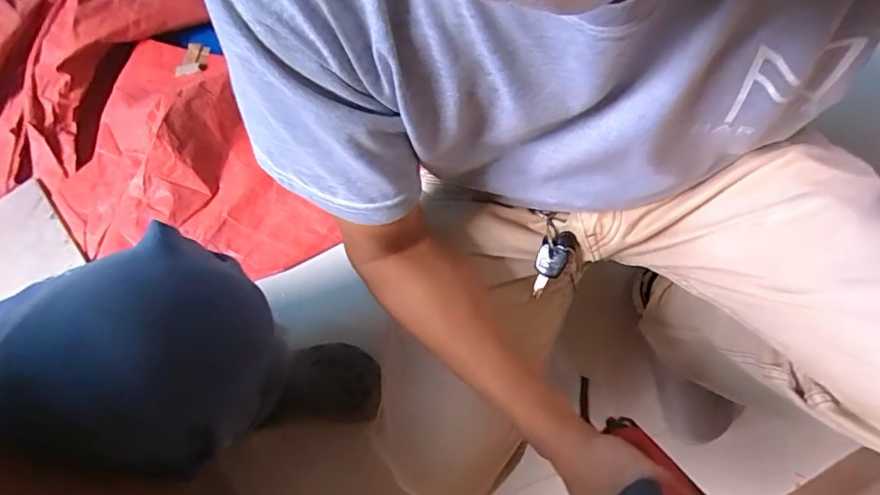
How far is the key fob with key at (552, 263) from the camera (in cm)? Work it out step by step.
Edges: (569, 231), (534, 296)
Real size ≈ 7.2 cm
Apparent size = √((569 − 534)² + (296 − 231)²) = 74 px
Focal length ≈ 500 px
Depth = focal length × real size / apparent size = 500 × 7.2 / 74 = 48.6 cm
